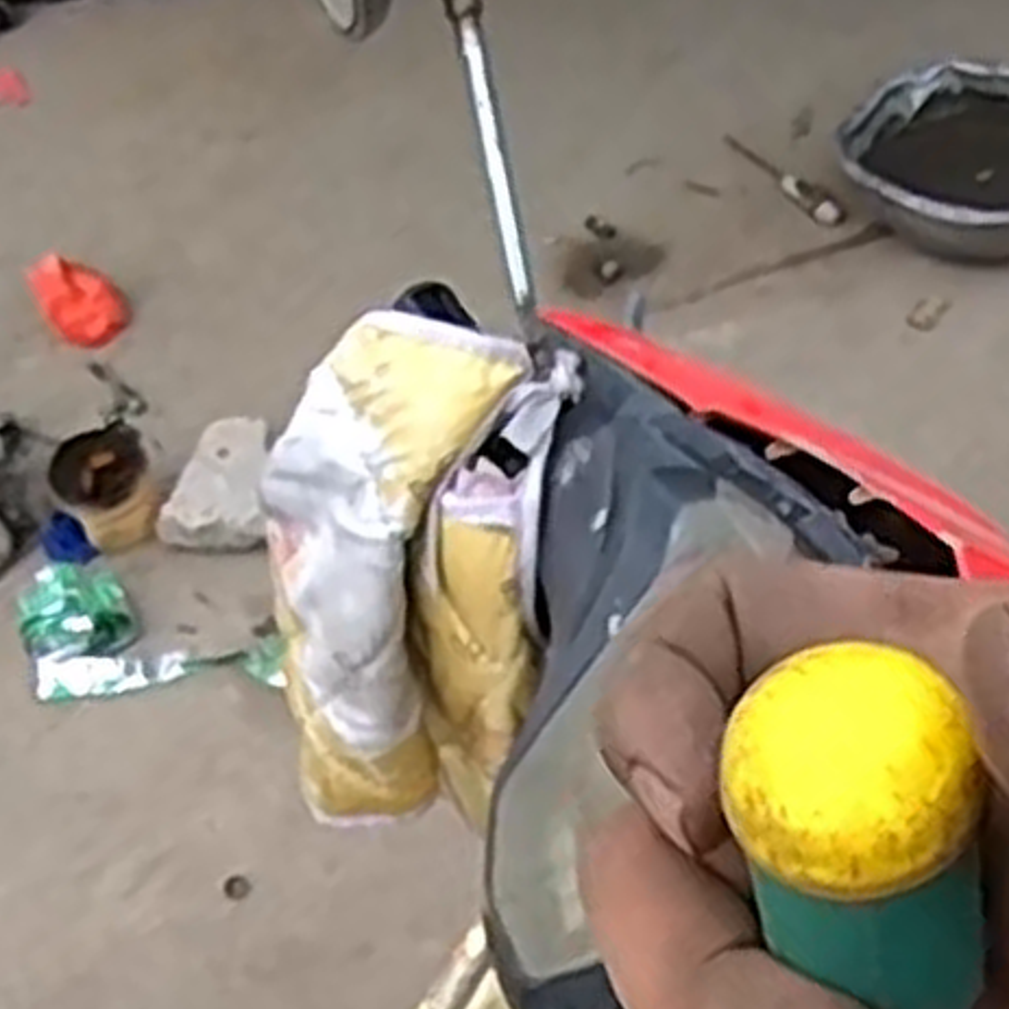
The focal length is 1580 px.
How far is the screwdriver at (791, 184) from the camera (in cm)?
180.9
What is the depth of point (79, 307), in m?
1.780
